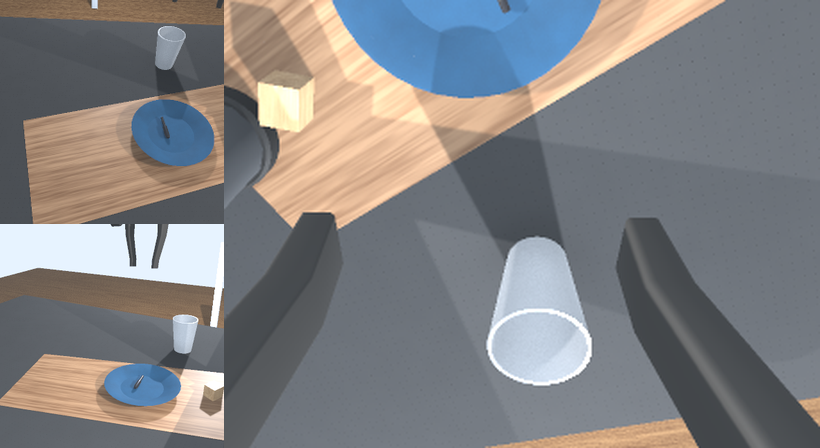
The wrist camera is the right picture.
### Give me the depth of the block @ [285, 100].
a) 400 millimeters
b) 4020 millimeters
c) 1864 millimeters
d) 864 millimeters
a

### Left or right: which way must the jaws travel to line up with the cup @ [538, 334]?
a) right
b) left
a

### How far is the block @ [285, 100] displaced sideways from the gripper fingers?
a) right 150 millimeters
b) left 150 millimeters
b

